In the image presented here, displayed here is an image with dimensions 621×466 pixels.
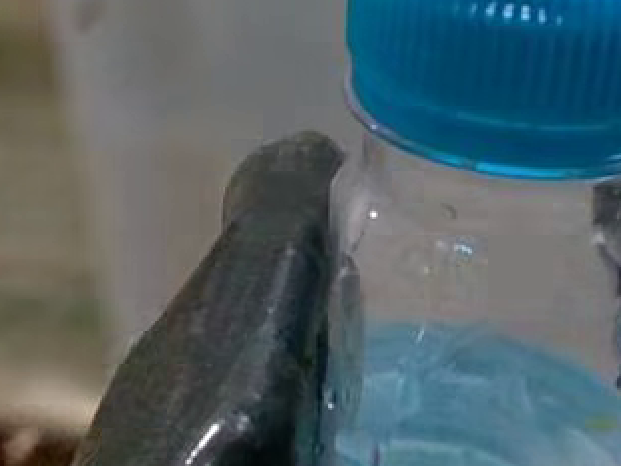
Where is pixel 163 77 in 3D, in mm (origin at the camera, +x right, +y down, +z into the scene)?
(-71, -77, 404)

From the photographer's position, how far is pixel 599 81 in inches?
2.38

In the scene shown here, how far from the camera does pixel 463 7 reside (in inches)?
2.37

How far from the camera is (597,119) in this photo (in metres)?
0.06

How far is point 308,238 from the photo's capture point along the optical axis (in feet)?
0.24

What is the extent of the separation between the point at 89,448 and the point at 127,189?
383mm

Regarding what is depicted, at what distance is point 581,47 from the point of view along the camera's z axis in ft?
0.19

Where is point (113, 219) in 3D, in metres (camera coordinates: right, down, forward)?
(-0.101, -0.008, 0.444)

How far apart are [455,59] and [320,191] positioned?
2.4 centimetres

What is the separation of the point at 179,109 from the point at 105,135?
0.04 metres

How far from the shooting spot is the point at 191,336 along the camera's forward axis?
0.216 feet

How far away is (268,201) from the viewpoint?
0.08 meters

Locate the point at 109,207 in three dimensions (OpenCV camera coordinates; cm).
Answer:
(-10.2, -1.4, 43.9)

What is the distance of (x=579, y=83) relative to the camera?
60 mm

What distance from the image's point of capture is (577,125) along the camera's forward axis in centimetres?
6.2

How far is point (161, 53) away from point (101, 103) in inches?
1.47
